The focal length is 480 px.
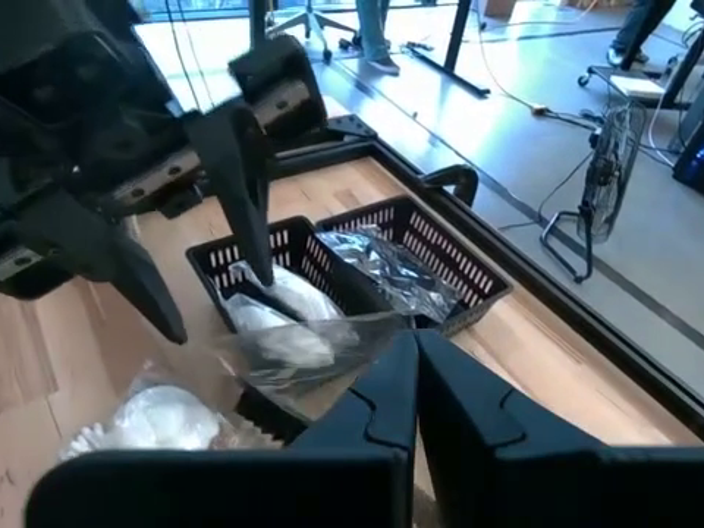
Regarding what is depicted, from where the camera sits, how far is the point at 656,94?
299.4cm

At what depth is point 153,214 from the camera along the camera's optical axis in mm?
510

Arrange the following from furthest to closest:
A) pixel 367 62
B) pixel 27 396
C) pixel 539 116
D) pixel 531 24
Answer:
pixel 531 24
pixel 367 62
pixel 539 116
pixel 27 396

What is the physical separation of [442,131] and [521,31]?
88.65 inches

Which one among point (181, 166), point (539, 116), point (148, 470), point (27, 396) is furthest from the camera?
point (539, 116)

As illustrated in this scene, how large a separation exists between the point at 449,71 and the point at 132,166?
3.34 m

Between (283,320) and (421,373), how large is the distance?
266 mm

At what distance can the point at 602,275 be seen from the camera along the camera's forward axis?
72.41 inches

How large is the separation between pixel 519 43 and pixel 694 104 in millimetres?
1650

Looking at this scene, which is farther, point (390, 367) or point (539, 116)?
point (539, 116)

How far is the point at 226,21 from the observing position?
122.73 inches

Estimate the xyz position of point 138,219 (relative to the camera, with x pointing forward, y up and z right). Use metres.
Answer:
(0.500, 0.046, -0.218)

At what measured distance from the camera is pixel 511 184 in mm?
2270

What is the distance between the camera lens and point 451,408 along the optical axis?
72 millimetres

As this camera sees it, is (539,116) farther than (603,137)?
Yes

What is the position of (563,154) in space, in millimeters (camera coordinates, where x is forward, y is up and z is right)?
(2549, 599, 1164)

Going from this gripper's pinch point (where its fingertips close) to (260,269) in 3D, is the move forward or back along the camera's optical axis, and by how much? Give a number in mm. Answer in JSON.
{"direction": "forward", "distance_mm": 94}

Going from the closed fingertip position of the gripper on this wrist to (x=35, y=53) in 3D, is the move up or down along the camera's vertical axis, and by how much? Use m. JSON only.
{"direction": "up", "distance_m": 0.092}

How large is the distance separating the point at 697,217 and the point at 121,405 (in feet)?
8.77

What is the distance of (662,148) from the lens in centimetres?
276.4

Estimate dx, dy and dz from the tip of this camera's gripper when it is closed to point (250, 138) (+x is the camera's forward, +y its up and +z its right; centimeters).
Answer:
(11.2, 7.6, -6.3)

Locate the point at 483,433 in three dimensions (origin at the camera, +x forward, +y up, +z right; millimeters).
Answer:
(60, -22, 17)

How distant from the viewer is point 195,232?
1.627 feet

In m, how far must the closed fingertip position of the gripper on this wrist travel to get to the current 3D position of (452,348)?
0.02

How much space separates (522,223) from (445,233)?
170.6cm

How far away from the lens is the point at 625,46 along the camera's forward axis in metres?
3.46

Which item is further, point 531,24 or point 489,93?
point 531,24
